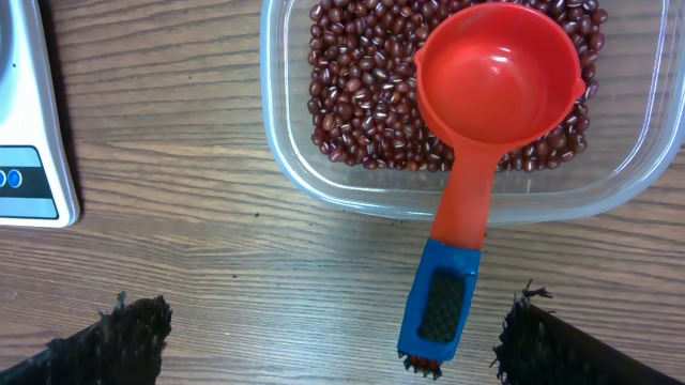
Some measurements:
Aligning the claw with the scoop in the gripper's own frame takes 73 mm to the right and 49 mm up.
